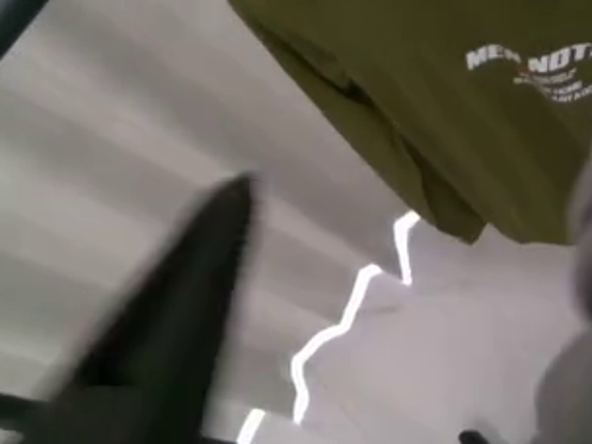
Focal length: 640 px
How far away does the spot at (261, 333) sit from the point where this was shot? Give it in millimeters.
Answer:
1382
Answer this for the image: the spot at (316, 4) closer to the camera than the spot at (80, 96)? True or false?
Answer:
True.
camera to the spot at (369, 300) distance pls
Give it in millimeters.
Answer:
1495
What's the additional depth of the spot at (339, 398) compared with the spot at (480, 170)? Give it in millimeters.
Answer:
732
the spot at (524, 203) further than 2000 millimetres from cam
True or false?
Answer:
False.
